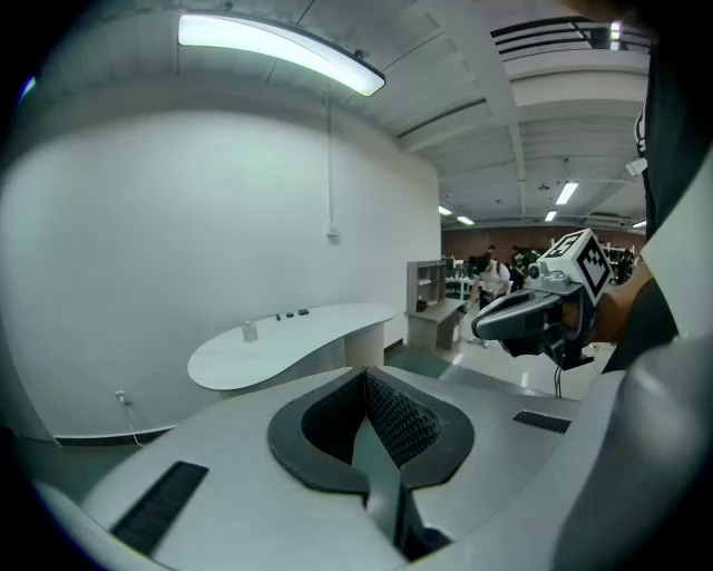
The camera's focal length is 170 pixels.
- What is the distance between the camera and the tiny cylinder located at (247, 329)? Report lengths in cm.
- Its depth is about 70.0 cm.
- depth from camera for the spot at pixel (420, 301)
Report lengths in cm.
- 198.9 cm, roughly.
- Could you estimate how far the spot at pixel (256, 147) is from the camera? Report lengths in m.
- Estimated at 0.822 m.
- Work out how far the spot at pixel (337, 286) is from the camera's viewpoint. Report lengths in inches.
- About 53.7 in.
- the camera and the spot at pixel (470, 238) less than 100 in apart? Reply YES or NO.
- NO
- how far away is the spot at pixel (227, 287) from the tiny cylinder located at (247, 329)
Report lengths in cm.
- Approximately 36.5 cm.
